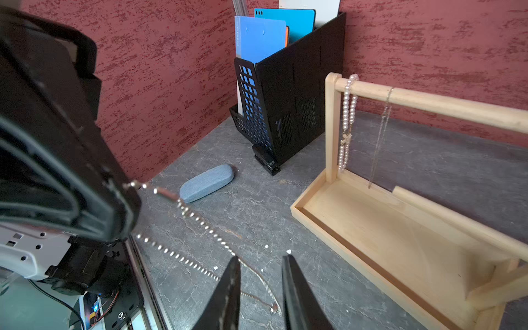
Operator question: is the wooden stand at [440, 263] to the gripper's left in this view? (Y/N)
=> N
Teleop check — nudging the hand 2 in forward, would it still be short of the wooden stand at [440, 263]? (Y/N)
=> Y
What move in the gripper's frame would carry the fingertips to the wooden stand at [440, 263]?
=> 11.7 in right / 7.4 in down / 5.7 in forward
